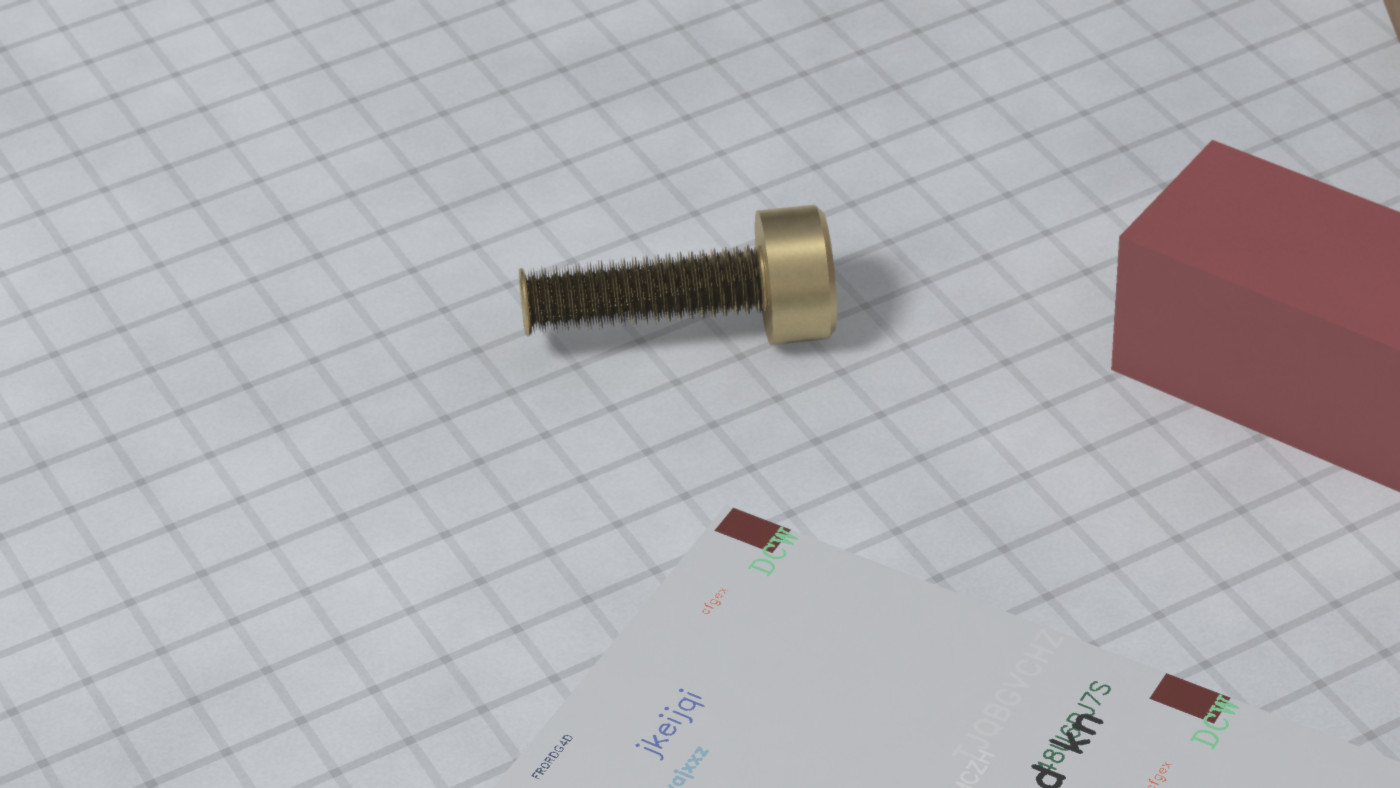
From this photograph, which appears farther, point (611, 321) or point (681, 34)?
point (681, 34)

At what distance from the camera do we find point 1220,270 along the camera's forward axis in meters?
0.775

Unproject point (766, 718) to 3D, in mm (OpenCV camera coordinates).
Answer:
(13, 63, 703)

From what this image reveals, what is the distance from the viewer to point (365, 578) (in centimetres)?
76.9

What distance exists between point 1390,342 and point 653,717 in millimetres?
177

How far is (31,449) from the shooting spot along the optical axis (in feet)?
2.631

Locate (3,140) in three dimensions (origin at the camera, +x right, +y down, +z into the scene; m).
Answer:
(-0.170, -0.062, 0.885)

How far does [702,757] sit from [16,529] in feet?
0.579

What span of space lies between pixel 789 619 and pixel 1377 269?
0.154 meters

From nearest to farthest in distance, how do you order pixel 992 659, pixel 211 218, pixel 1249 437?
pixel 992 659, pixel 1249 437, pixel 211 218

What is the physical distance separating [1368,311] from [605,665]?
18.1 centimetres

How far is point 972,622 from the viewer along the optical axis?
72.0cm

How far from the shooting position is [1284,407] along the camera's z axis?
30.88 inches

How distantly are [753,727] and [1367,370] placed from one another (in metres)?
0.160

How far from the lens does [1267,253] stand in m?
0.779

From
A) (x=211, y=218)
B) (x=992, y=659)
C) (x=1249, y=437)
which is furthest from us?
(x=211, y=218)

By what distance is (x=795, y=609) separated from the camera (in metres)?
0.725

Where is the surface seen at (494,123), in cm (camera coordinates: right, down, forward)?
(-5.0, -6.6, 88.4)

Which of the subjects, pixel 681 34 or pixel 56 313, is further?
pixel 681 34

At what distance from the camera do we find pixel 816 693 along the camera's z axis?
707 millimetres

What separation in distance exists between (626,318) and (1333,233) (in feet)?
0.517

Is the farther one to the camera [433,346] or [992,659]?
[433,346]

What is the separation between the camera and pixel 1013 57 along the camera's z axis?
35.33 inches
